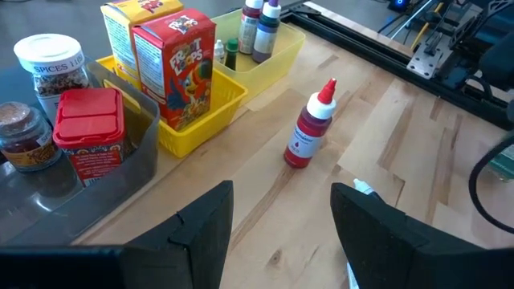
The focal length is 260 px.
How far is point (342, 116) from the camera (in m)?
0.41
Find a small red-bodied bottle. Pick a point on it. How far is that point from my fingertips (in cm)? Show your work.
Where the fingertips would meet: at (283, 192), depth: about 11.0 cm
Small red-bodied bottle: at (315, 119), depth: about 26.6 cm
Forward = object depth - fingertip depth = 26.6 - 11.0 = 15.6 cm
Right of the fingertips: about 4.7 cm
Down from the fingertips: about -4.7 cm
Distance = sqrt(forward^2 + right^2 + down^2) = sqrt(15.6^2 + 4.7^2 + (-4.7)^2) = 17.0 cm
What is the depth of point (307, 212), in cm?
28.5
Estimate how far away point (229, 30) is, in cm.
43.2
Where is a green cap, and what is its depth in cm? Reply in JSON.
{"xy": [233, 44], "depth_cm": 36.5}
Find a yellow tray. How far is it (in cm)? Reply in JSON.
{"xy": [181, 141], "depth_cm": 26.1}
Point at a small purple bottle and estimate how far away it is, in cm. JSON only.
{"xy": [270, 17], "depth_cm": 40.2}
